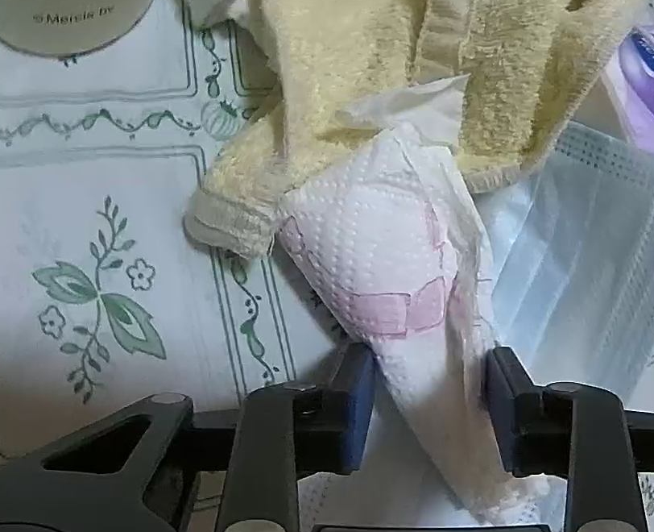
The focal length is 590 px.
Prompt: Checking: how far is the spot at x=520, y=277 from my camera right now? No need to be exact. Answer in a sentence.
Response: In camera coordinates, the spot at x=520, y=277 has a depth of 17 cm.

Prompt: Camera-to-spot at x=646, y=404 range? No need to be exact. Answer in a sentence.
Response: Relative to the camera, the spot at x=646, y=404 sits at a depth of 21 cm.

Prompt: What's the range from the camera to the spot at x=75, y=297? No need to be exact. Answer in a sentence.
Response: The spot at x=75, y=297 has a depth from the camera of 15 cm.

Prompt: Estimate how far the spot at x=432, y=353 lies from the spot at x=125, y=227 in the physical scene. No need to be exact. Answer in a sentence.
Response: The vector from the spot at x=125, y=227 to the spot at x=432, y=353 has a length of 9 cm.

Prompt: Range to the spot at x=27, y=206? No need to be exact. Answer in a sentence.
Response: The distance between the camera and the spot at x=27, y=206 comes out to 15 cm.

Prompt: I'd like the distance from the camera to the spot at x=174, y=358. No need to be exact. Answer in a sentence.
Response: The range from the camera to the spot at x=174, y=358 is 16 cm.

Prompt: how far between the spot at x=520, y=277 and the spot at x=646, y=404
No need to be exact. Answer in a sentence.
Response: The vector from the spot at x=520, y=277 to the spot at x=646, y=404 has a length of 10 cm.

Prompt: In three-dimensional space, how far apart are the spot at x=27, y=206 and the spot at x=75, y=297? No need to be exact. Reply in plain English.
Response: Straight-line distance, the spot at x=27, y=206 to the spot at x=75, y=297: 3 cm.

